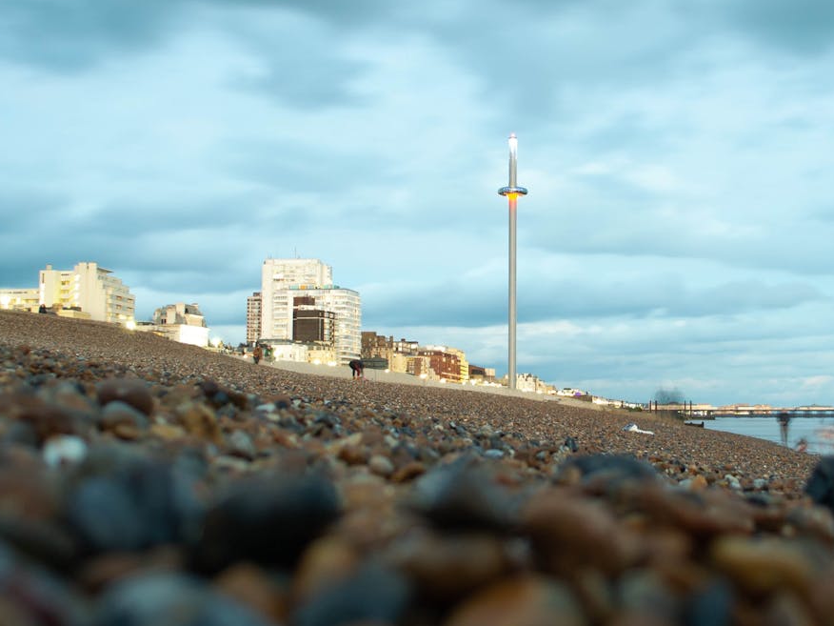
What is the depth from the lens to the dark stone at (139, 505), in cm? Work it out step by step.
Edges: (64, 505), (198, 505)
Physical size across the view ≈ 32.6 cm
Size in the image = 198 - 64 = 134 px
Focal length ≈ 980 px
Depth = focal length * physical size / size in the image = 980 * 32.6 / 134 = 238.4 cm
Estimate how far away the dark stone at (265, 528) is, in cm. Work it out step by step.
Edges: (197, 525), (339, 516)
Physical size across the view ≈ 34.8 cm
Size in the image = sqrt((339 - 197)^2 + (525 - 516)^2) = 142 px
Depth = focal length * physical size / size in the image = 980 * 34.8 / 142 = 240.2 cm
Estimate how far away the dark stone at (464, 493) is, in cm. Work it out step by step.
Edges: (411, 499), (518, 499)
Physical size across the view ≈ 28.0 cm
Size in the image = 518 - 411 = 107 px
Depth = focal length * physical size / size in the image = 980 * 28.0 / 107 = 256.4 cm
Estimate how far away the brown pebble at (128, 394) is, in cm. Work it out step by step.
Edges: (96, 388), (154, 400)
Physical size across the view ≈ 28.3 cm
Size in the image = sqrt((154 - 96)^2 + (400 - 388)^2) = 59 px
Depth = focal length * physical size / size in the image = 980 * 28.3 / 59 = 470.1 cm
